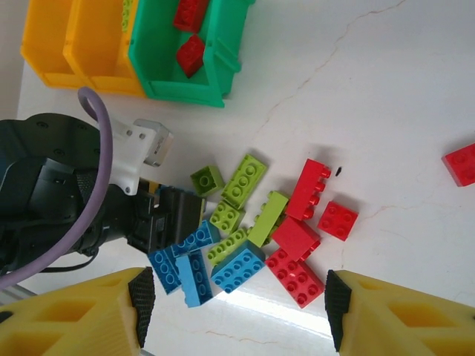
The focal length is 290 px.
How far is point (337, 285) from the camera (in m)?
0.084
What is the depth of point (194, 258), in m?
0.377
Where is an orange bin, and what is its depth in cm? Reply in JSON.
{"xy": [48, 15], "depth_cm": 47.9}
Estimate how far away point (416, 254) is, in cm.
28.5
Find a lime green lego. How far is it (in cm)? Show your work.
Pixel: (251, 170)
Edge pixels: (229, 203), (257, 160)
Size in the image = sqrt((257 - 229)**2 + (203 - 160)**2) = 51 px
Actual size ~ 6.5 cm
Distance = focal length * actual size / size in the image = 290 * 6.5 / 51 = 37.0 cm
